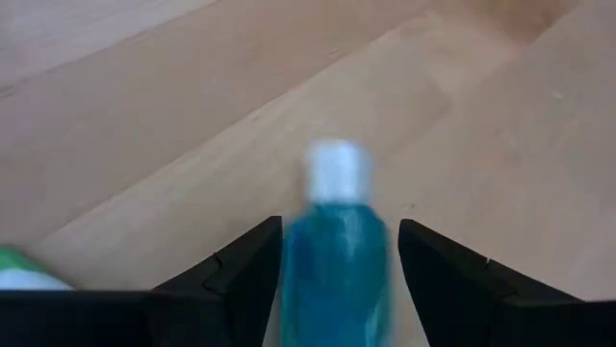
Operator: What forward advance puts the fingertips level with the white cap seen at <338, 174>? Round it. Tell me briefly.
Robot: The approach-axis offset between the TCP and the white cap seen at <338, 174> is 0.01 metres.
